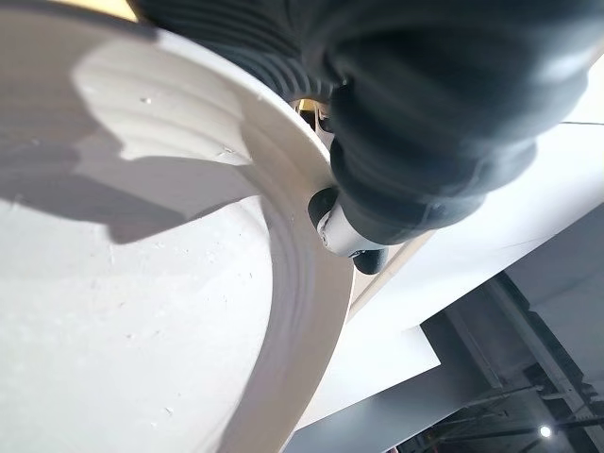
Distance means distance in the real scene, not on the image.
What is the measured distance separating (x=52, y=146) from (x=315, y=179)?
91mm

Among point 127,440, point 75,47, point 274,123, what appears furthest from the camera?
point 127,440

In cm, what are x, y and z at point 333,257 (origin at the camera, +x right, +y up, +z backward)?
(1.4, -0.8, -16.2)

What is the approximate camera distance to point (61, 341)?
123 mm

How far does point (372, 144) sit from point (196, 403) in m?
0.171

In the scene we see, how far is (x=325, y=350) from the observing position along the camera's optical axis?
0.185m

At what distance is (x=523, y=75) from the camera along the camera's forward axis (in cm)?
4.3

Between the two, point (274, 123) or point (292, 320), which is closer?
point (274, 123)

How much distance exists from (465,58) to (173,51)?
63 millimetres

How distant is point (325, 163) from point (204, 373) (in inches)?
5.29

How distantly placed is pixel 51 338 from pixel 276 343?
11.2 centimetres

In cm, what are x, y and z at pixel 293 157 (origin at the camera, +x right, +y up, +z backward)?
(-0.6, 3.3, -11.5)

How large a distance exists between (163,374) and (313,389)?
8.9cm

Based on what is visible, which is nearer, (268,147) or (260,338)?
(268,147)

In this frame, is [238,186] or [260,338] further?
[260,338]

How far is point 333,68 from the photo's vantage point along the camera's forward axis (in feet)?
0.192

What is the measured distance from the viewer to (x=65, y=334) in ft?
0.404

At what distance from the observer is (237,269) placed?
0.159 metres

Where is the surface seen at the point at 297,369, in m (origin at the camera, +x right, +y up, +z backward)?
(-0.006, -0.083, -0.192)

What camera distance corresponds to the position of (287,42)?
7.2 cm

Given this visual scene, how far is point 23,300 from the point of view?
0.110m

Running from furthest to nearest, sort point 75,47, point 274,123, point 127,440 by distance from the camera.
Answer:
point 127,440
point 274,123
point 75,47

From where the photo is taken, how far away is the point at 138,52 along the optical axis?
7.0 centimetres
